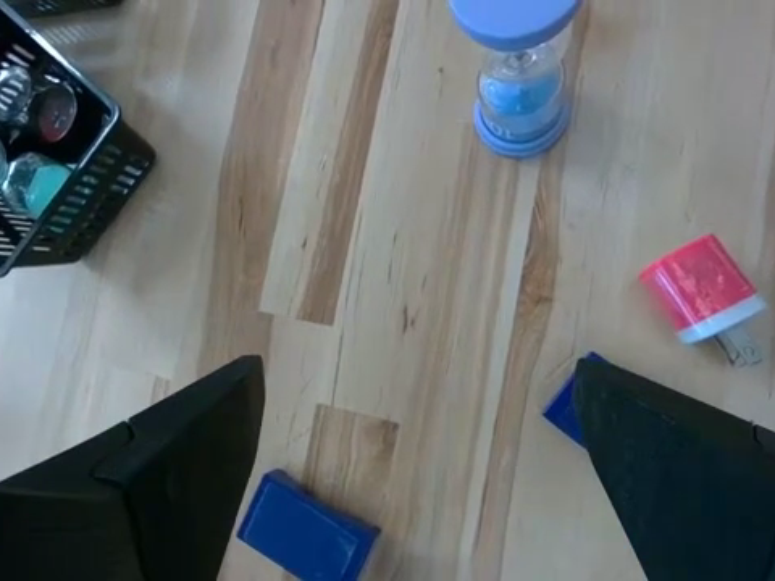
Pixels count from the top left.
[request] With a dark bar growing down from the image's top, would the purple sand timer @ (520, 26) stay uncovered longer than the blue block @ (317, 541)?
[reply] no
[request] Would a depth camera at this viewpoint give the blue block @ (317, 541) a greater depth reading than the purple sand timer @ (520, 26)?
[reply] yes
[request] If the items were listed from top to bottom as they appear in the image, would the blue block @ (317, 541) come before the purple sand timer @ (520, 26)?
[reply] no
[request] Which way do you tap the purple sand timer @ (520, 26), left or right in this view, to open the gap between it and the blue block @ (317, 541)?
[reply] right
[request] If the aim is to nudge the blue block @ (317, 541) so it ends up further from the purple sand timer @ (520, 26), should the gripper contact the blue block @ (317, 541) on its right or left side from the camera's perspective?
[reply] right
